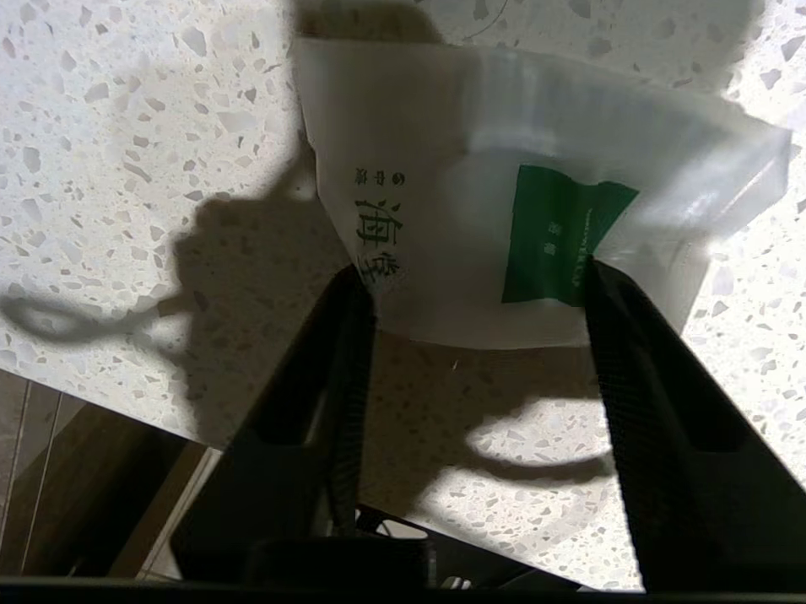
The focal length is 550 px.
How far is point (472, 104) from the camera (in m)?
0.109
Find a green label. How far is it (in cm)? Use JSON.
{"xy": [565, 213], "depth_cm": 12.1}
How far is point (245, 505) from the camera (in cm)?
7.5
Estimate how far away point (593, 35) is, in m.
0.106
